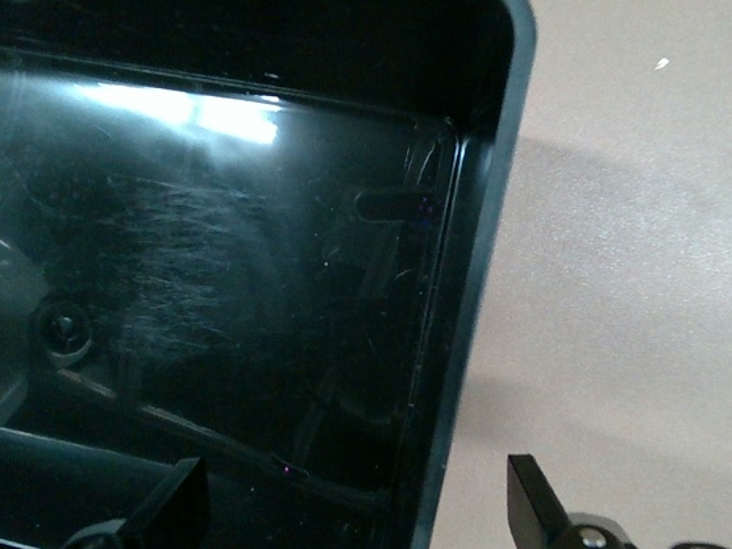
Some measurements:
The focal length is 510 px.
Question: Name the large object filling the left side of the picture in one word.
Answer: Tray

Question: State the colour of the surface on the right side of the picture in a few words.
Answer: Pale pinkish beige

Question: How far away from the viewer does the tray wall at column 474, row 304 sit (inches)? Digits only.
Answer: 4.1

Question: Give me the depth of the point at column 652, row 449. Answer in inches. Digits only.
Answer: 7.5

Question: Which sits further from the lens, the point at column 208, row 385 or the point at column 698, row 415?
Answer: point at column 208, row 385

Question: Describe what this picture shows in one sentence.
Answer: A shiny, scratched black plastic tray or bin sits on a pale beige surface, with the dark tips of a gripper visible along the bottom edge.

Question: At what distance from the camera does the point at column 722, row 253 appear (inches)? Digits only.
Answer: 7.0

